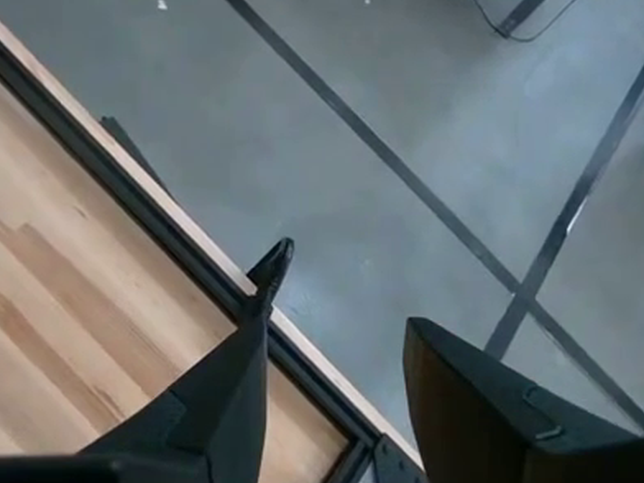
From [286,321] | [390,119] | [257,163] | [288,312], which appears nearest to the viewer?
[286,321]

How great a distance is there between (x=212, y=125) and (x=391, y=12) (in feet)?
3.780

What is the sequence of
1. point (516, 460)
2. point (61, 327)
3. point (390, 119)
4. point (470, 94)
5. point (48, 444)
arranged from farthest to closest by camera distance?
point (470, 94) → point (390, 119) → point (61, 327) → point (48, 444) → point (516, 460)

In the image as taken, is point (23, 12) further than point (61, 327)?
Yes

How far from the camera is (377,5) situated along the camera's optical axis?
2.317m

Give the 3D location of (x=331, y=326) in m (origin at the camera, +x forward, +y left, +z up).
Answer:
(1.516, -0.022, -0.240)

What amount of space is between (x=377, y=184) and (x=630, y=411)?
1.222 m

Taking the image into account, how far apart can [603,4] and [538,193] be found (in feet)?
6.355

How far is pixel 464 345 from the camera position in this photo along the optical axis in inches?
3.61

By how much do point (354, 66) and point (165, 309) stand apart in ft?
5.894

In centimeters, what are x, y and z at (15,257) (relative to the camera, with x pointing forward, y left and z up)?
(40.3, 24.3, -1.2)

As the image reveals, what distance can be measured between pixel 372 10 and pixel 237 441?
244.2cm

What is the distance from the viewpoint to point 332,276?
1594 millimetres

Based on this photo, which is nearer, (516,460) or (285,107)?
(516,460)

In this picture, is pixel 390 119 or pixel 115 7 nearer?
pixel 115 7

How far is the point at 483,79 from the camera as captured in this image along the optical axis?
2461 millimetres

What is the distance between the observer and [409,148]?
2.013 meters

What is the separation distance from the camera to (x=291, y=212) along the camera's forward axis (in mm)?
1625

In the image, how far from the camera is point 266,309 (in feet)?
1.486

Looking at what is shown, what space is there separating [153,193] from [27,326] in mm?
158

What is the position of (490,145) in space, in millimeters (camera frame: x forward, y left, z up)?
(2263, -690, 397)

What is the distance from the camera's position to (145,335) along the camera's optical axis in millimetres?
427

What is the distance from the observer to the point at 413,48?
2303mm
